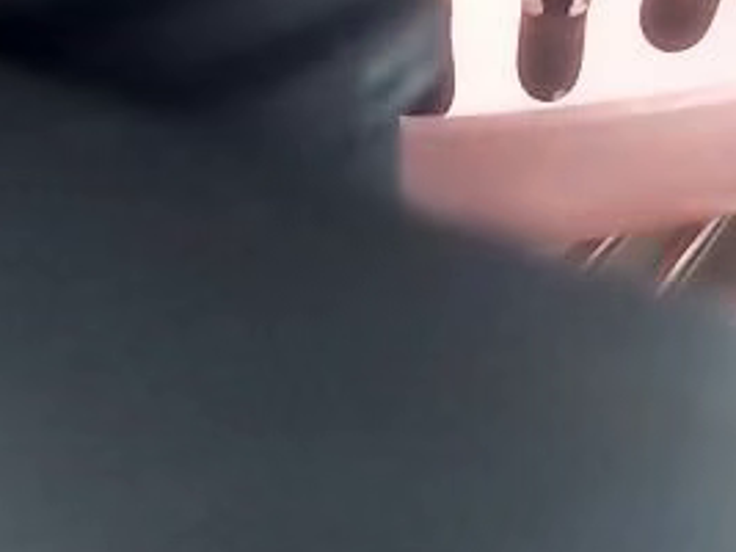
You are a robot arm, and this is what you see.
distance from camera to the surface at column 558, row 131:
8.9 centimeters.
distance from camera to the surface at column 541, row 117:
8.9 centimeters.
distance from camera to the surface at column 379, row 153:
7.0 centimeters.
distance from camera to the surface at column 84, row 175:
4.6 centimeters.
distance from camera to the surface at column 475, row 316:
4.4 centimeters.
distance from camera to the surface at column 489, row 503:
3.7 centimeters.
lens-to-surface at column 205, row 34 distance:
5.6 centimeters.
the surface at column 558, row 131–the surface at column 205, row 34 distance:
4.5 centimeters.
